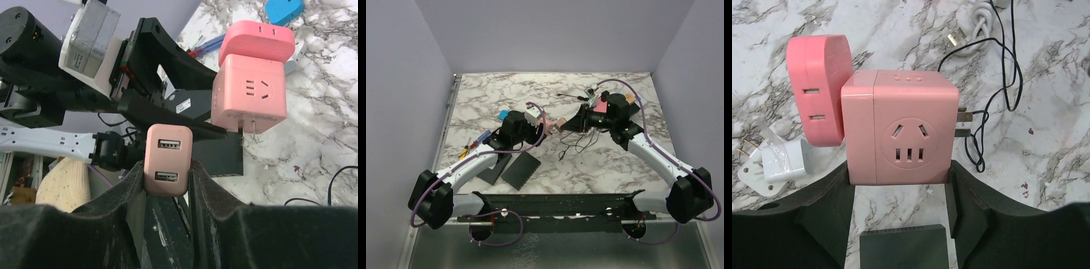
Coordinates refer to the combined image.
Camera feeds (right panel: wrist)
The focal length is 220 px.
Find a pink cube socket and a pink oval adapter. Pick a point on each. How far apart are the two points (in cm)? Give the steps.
Pink cube socket: pixel (900, 131), depth ≈ 11.3 cm
Pink oval adapter: pixel (816, 84), depth ≈ 9.7 cm
Gap across the image ≈ 4.2 cm
Depth gap = 11.3 - 9.7 = 1.6 cm
Distance = √(gap across the image² + depth gap²) = √(4.2² + 1.6²) = 4.5 cm
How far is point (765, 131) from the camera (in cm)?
27.9
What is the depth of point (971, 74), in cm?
32.6
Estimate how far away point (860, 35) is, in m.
0.321
